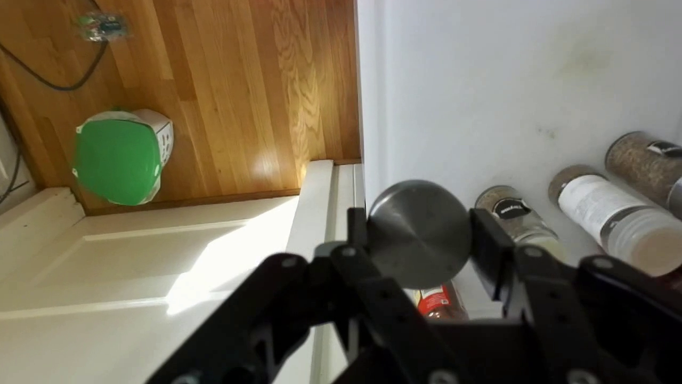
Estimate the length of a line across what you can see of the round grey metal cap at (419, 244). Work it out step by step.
Actual size ≈ 4.4 cm
Opposite edges: (419, 180), (419, 288)
Size in pixels = 288 − 180 = 108 px
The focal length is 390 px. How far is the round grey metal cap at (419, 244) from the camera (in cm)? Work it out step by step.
Depth = focal length × actual size ÷ size in pixels = 390 × 4.4 ÷ 108 = 15.9 cm
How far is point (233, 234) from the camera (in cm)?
124.9
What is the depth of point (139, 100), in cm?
131.4
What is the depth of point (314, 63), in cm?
124.8
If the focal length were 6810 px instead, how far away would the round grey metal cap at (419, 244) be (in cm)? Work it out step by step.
Depth = focal length × actual size ÷ size in pixels = 6810 × 4.4 ÷ 108 = 277.4 cm
